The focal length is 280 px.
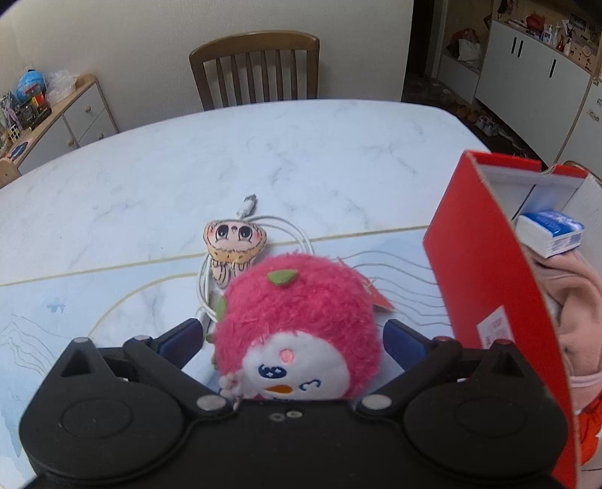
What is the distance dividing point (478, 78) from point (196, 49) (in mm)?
2171

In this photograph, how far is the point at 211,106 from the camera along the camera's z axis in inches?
34.79

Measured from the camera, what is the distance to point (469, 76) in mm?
1675

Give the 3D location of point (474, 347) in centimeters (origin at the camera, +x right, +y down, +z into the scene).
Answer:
(12.2, 6.3, 15.7)

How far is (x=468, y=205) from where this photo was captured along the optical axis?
0.15 m

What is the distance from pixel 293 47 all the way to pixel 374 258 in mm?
842

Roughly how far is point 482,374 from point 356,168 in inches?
10.74

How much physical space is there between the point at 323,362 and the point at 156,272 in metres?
0.18

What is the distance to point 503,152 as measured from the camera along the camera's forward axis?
1.52 m

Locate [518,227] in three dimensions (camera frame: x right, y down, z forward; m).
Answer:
(0.216, -0.027, 0.208)

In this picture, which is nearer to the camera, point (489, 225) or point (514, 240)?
point (514, 240)

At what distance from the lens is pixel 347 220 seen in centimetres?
25.8

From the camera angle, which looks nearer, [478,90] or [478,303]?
[478,303]

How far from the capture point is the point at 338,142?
0.33 m

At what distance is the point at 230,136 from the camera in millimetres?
351

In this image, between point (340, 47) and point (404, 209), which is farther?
point (340, 47)

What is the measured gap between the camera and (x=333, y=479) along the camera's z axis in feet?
0.12

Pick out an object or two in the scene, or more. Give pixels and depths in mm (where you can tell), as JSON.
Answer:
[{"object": "coiled white cable", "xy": [286, 226]}, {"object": "pink plush snowman", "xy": [301, 324], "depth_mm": 120}, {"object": "small tan plush keychain", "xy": [233, 241], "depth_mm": 211}]
